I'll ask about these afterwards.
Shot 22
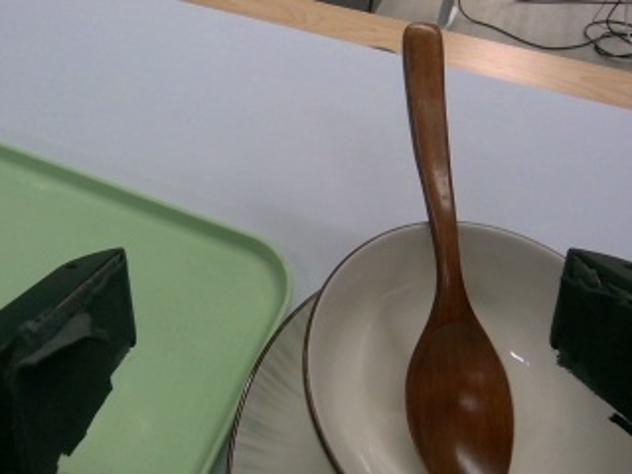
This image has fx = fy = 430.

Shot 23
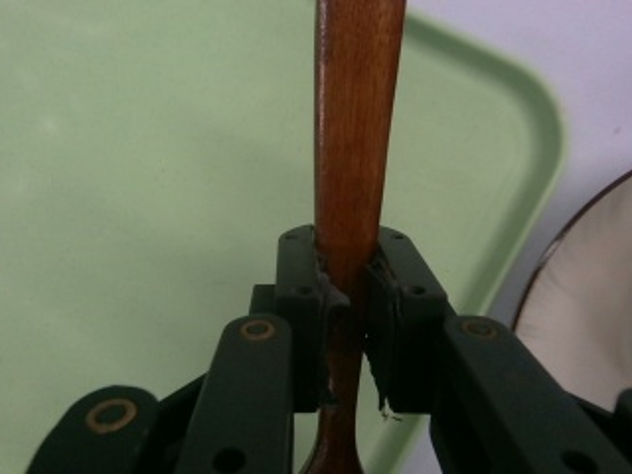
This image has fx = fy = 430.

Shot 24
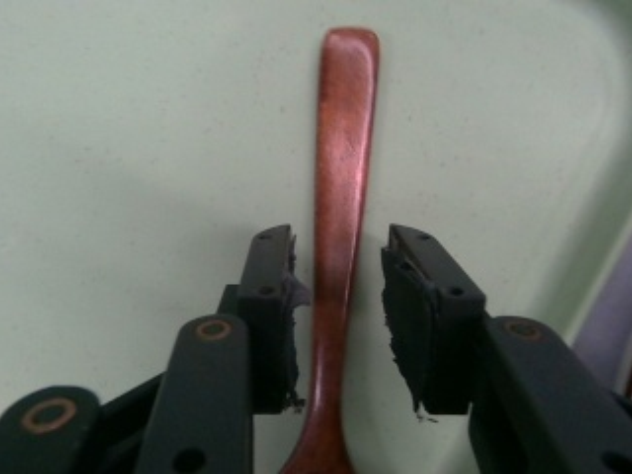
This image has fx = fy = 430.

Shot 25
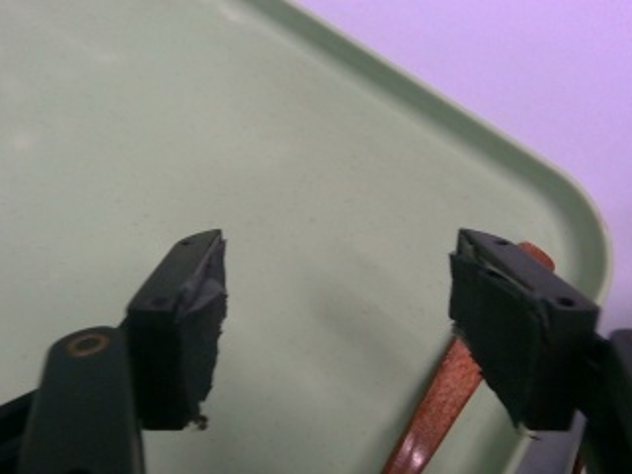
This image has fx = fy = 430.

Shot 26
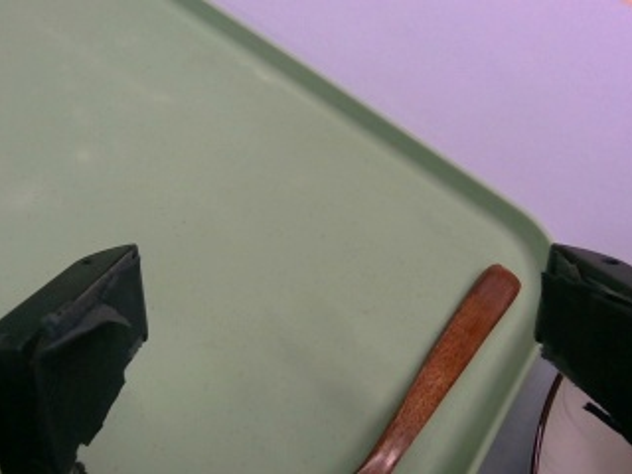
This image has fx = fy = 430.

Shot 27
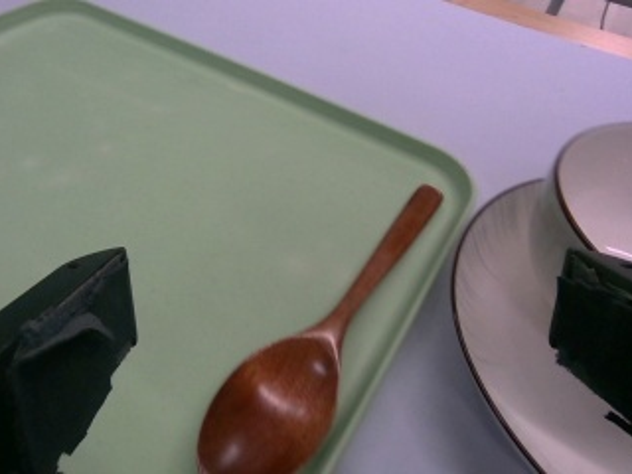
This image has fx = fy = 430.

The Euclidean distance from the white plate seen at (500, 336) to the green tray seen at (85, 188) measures 226 mm.
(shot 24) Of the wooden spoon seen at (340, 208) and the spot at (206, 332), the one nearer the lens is the spot at (206, 332).
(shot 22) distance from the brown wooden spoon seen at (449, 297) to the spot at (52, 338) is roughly 134 mm
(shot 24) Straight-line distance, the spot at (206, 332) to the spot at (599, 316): 110 mm.
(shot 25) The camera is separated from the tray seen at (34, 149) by 160 mm.
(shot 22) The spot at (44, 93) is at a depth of 323 mm.
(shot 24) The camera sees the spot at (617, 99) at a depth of 117 mm.
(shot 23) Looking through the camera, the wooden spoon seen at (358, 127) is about 75 mm away.
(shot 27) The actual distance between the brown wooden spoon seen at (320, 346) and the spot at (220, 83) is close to 214 mm.
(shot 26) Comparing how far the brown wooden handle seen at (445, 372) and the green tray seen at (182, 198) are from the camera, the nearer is the brown wooden handle.
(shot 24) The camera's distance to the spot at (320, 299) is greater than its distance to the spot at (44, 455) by 74 mm.
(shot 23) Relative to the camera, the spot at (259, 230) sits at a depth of 182 mm.
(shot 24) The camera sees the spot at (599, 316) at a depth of 121 mm.
